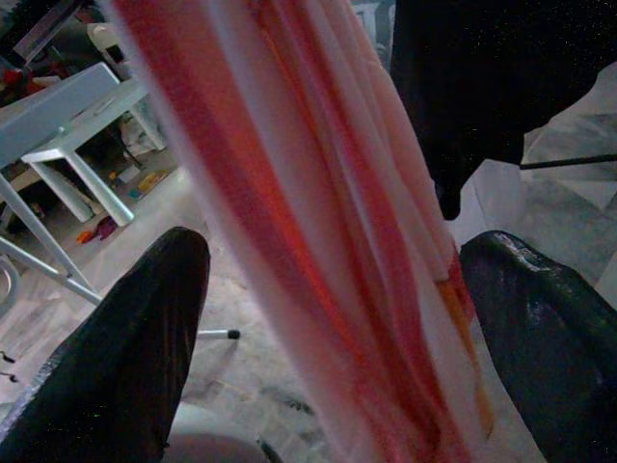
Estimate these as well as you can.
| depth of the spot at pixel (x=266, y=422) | 88.1 cm |
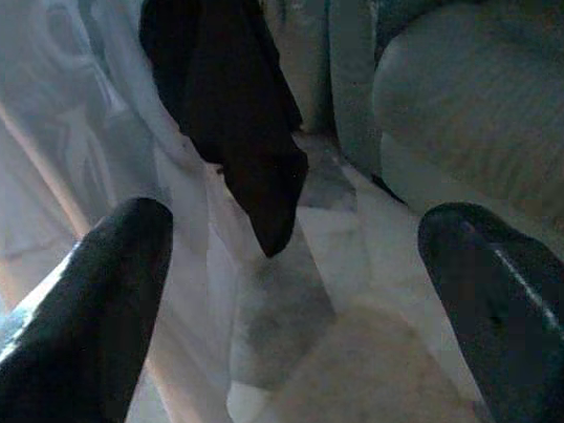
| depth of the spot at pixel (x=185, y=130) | 39.9 cm |
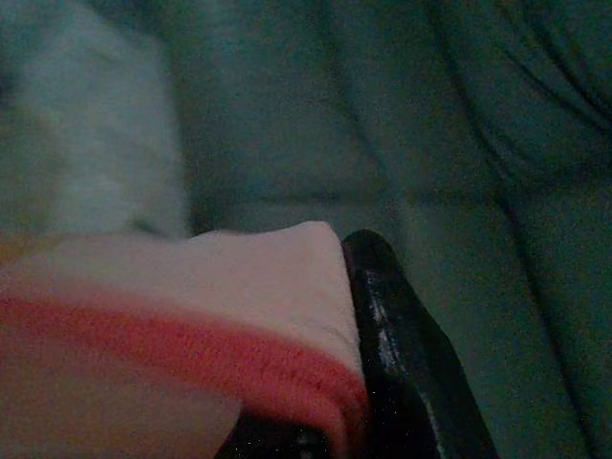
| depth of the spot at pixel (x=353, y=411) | 5.5 cm |
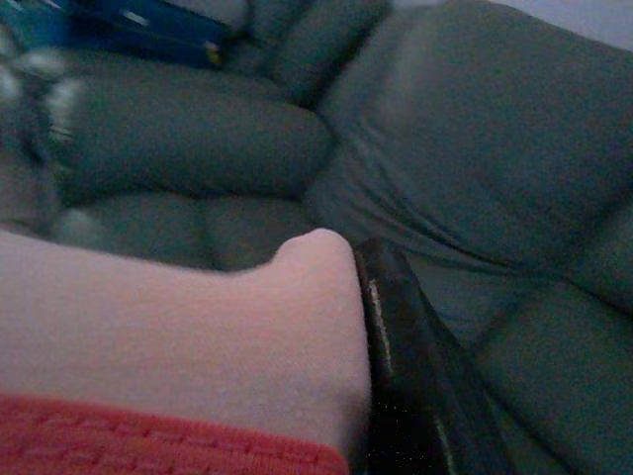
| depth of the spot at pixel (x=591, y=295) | 68.4 cm |
